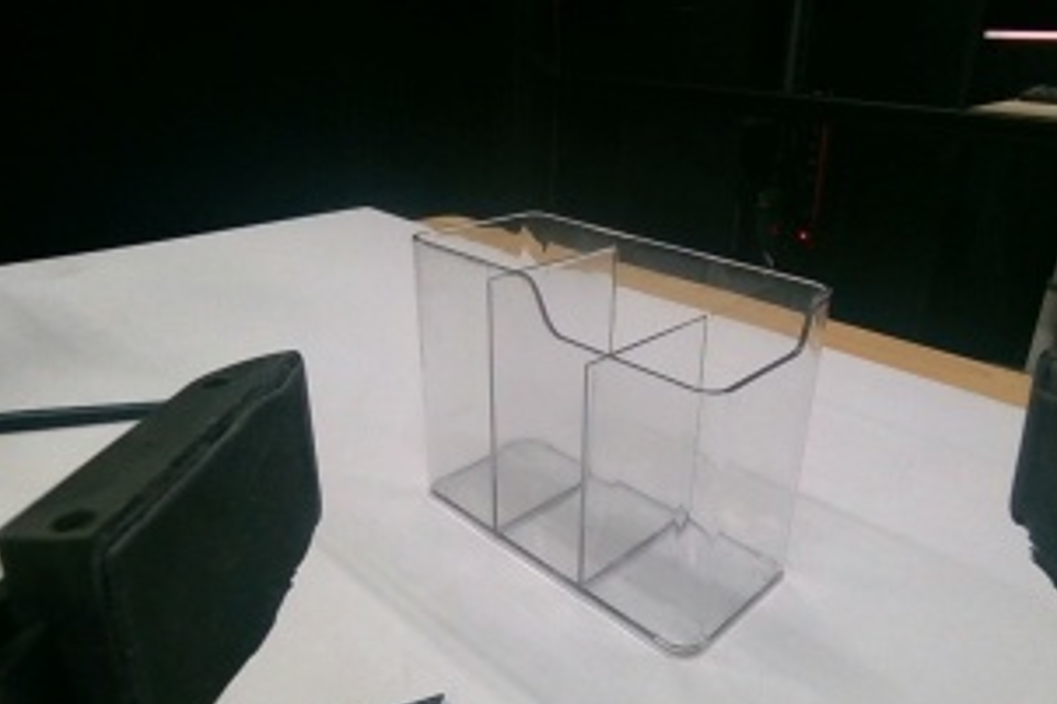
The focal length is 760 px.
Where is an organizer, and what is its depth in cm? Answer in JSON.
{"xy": [670, 478], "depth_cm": 20.2}
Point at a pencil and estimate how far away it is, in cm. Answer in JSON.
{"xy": [78, 415], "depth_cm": 33.3}
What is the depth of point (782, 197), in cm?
203.6
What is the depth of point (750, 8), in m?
1.506
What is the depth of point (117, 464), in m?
0.065
